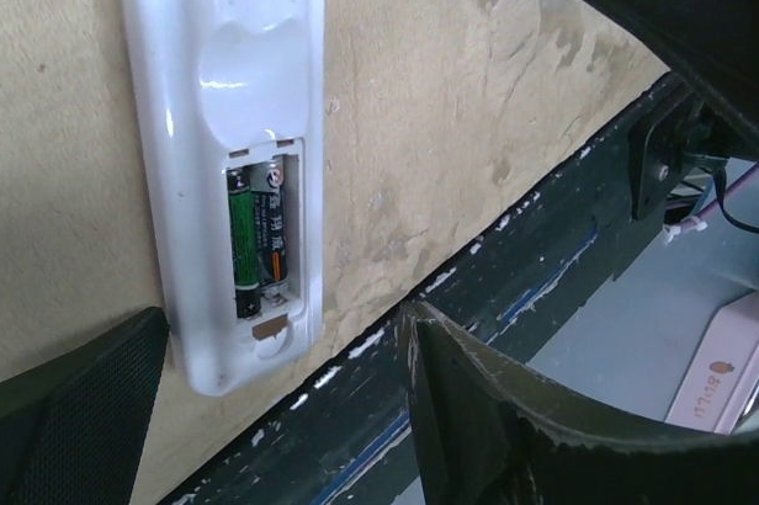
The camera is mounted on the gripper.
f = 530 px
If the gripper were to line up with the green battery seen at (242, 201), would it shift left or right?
Left, judging by the image.
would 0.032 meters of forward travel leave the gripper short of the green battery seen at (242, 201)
no
